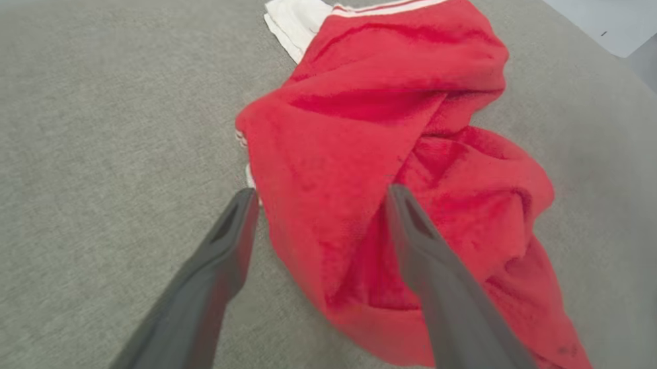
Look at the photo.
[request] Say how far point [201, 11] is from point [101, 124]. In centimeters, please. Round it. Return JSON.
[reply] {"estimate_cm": 14}
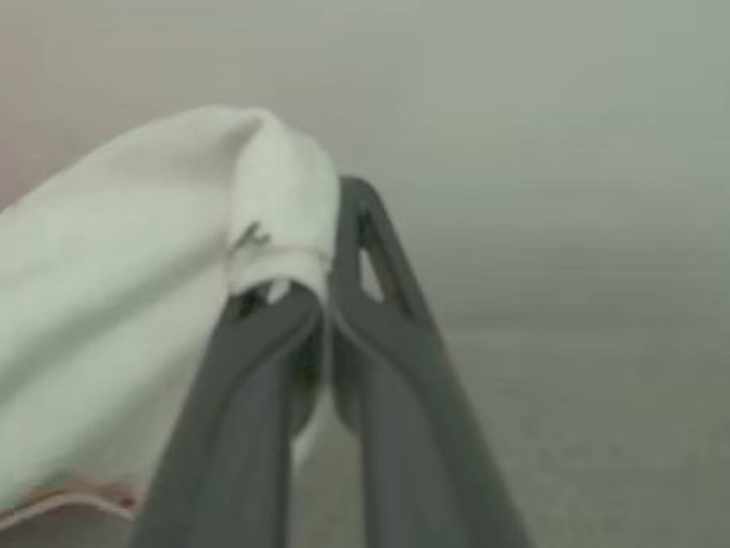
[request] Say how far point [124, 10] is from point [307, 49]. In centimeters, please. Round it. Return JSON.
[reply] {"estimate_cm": 8}
